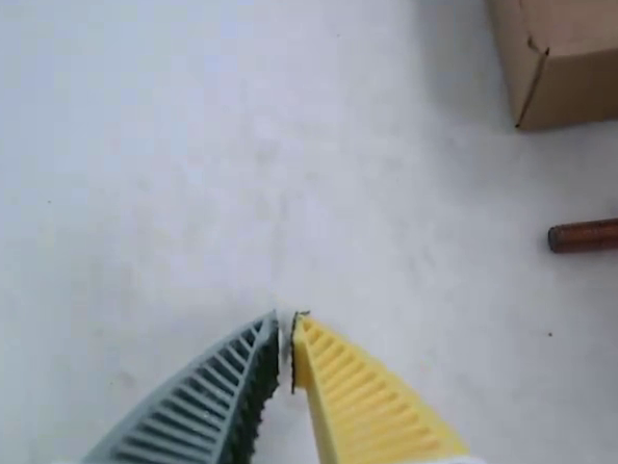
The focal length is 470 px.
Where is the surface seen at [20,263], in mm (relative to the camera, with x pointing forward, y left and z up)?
(198, 122, -13)

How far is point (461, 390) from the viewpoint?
0.14 m

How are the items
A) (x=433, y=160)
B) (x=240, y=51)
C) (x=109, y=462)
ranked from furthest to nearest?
(x=240, y=51), (x=433, y=160), (x=109, y=462)

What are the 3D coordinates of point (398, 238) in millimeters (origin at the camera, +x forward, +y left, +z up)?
(167, -32, -2)

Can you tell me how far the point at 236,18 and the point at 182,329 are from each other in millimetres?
150

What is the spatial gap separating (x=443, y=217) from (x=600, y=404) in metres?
0.07

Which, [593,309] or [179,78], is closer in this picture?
[593,309]

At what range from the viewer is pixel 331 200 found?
0.18 metres

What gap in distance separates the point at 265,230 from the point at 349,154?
44mm

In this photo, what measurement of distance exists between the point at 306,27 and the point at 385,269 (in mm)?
122

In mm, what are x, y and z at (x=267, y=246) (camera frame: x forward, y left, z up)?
(177, 16, -5)

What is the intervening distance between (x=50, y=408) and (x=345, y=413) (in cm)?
13.1

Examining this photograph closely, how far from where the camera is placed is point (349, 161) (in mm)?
184

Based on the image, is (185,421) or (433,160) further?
(433,160)

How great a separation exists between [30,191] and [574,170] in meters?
0.22

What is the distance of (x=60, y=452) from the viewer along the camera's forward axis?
0.16 m

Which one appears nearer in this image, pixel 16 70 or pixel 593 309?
pixel 593 309

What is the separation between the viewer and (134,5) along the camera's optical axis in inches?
9.74

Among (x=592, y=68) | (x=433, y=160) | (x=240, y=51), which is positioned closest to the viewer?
(x=592, y=68)

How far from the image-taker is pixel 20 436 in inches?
6.63

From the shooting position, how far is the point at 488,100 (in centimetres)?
18.1

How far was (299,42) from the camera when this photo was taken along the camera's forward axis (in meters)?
0.21

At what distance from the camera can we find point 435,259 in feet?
0.53
